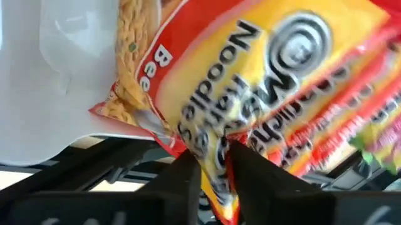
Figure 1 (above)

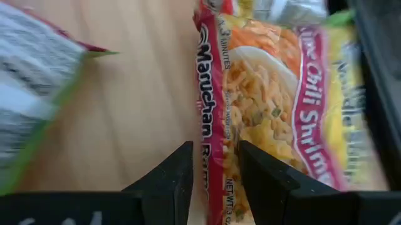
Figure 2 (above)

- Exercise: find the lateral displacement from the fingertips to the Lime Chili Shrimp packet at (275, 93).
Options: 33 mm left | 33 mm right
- 33 mm right
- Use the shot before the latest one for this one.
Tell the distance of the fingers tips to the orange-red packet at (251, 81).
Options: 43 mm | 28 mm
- 43 mm
